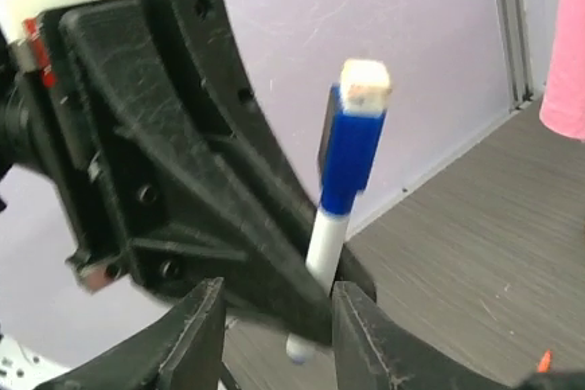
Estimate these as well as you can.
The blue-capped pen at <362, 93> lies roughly 2.4 inches from the fingertips.
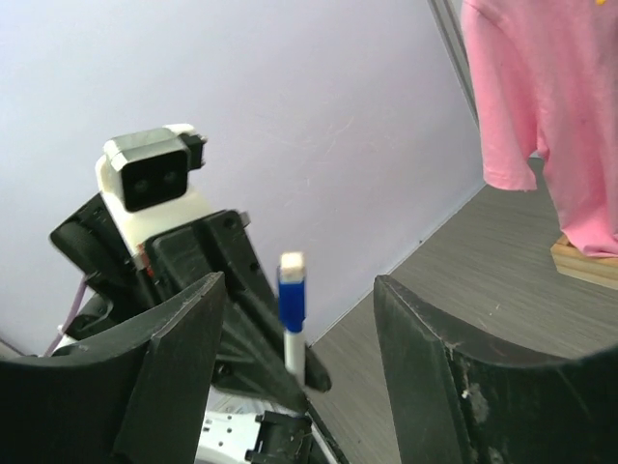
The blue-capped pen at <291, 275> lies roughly 0.3 inches from the fingertips.
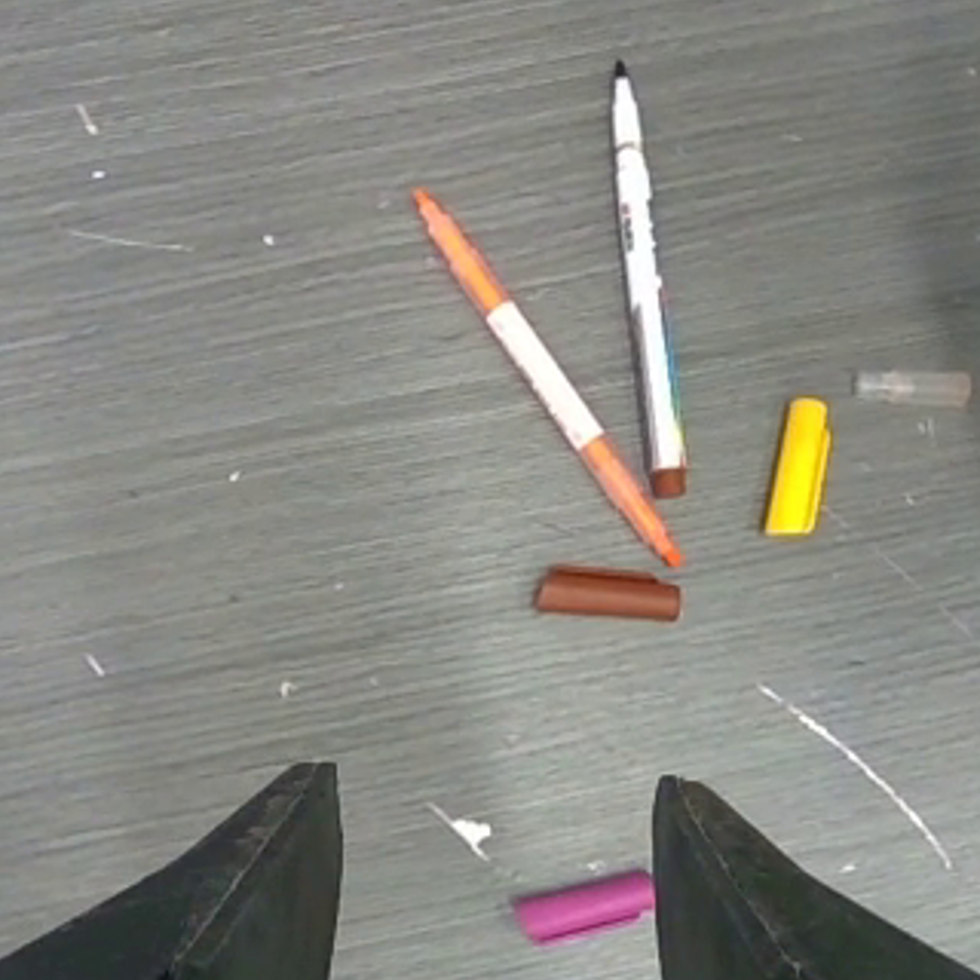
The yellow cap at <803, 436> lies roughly 9.4 inches from the fingertips.
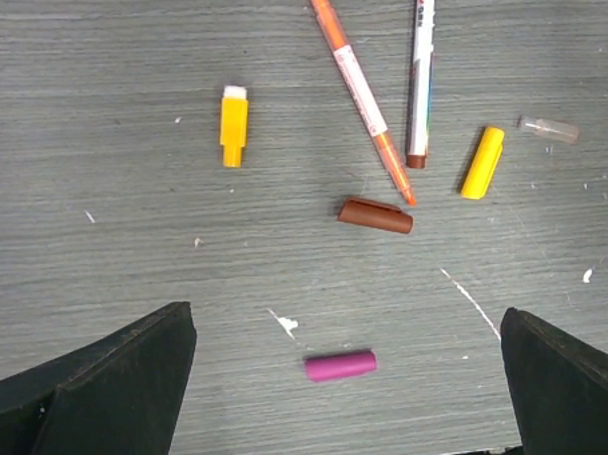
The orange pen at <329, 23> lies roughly 7.1 inches from the fingertips.
